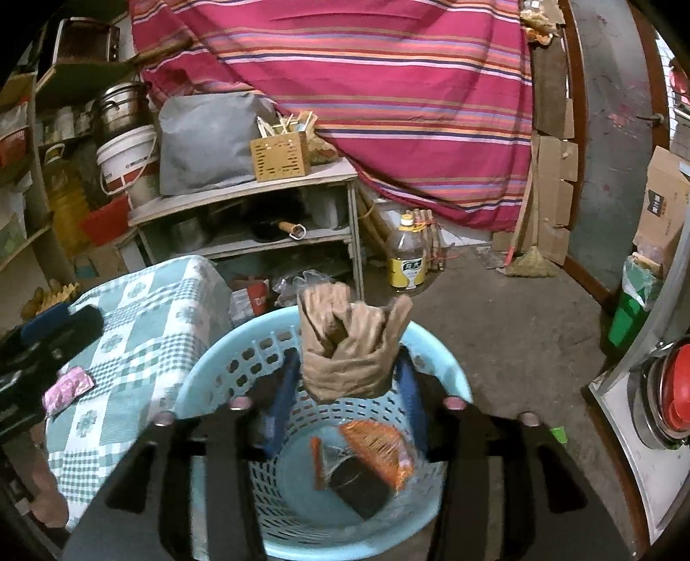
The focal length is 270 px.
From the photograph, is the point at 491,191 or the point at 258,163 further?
the point at 491,191

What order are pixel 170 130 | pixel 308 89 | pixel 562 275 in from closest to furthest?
1. pixel 170 130
2. pixel 308 89
3. pixel 562 275

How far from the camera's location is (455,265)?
4.242 ft

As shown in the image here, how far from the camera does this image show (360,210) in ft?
3.41

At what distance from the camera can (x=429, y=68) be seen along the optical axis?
0.78 m

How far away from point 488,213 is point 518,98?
652 millimetres

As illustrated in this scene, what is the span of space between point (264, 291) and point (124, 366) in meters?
0.76

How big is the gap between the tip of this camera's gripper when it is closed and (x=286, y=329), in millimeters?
176

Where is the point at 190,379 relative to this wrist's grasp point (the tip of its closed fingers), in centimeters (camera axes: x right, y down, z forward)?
(-14.7, 5.4, 7.8)

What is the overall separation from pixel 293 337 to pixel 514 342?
0.89m

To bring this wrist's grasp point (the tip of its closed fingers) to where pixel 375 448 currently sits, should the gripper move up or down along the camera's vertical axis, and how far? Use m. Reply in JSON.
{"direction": "down", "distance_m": 0.181}

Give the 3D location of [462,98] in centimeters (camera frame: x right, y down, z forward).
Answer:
(50.1, -79.8, 86.0)

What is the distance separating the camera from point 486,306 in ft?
3.33

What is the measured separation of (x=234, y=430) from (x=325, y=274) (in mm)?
944

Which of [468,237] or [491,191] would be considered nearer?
[491,191]

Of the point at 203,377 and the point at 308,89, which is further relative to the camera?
the point at 308,89

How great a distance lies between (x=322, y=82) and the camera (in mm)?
794

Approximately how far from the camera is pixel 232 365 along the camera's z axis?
0.835 ft

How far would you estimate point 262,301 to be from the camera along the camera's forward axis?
0.99 metres

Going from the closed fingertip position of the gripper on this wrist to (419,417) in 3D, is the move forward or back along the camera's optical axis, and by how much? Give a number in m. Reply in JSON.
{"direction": "back", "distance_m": 0.056}

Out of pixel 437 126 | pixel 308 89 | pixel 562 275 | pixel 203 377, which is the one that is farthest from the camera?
pixel 562 275

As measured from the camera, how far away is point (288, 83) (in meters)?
0.78

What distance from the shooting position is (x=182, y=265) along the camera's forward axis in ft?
1.49

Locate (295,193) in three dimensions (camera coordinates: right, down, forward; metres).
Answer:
(-0.183, -0.326, 0.910)

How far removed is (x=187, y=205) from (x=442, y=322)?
3.207ft

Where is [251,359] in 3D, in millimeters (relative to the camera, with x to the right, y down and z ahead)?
(-106, 85, 275)

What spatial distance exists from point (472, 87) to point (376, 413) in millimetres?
1257
